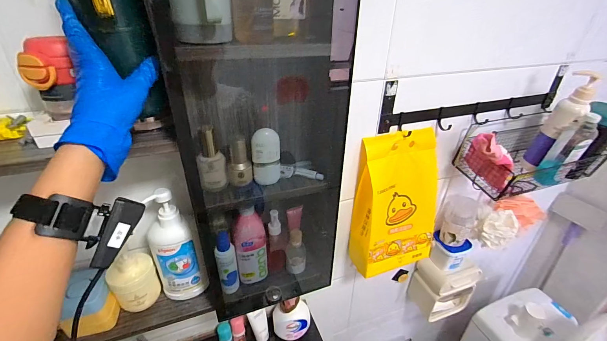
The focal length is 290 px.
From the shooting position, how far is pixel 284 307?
76.7cm

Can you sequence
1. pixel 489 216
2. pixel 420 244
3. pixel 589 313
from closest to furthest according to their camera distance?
pixel 420 244, pixel 489 216, pixel 589 313

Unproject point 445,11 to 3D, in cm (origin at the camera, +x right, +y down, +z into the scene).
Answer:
(50.7, -57.0, 103.7)

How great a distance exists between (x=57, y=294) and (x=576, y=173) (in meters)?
1.09

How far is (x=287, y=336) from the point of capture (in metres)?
0.79

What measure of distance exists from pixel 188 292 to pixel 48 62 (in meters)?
0.45

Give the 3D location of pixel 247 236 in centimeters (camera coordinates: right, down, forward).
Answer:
(-11.0, 12.8, 56.4)

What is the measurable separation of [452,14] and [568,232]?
93.8 centimetres

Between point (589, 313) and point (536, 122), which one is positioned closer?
point (536, 122)

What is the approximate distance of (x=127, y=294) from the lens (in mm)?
525

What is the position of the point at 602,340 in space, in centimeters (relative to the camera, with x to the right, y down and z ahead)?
(95.7, 54.6, 92.8)

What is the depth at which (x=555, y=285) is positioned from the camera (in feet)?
3.87

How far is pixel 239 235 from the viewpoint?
56.4cm

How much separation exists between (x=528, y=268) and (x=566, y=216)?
28.5cm

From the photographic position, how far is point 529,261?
4.104ft

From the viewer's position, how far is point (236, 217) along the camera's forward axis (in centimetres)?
54.9

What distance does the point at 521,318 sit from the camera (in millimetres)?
972

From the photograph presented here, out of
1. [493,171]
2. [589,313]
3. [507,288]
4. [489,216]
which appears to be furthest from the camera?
[507,288]

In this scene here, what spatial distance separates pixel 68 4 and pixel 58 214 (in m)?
0.23

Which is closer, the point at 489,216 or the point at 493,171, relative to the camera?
the point at 493,171

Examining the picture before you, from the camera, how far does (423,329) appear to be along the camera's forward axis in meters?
1.38

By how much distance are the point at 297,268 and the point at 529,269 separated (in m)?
1.18

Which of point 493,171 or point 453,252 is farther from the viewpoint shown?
point 453,252
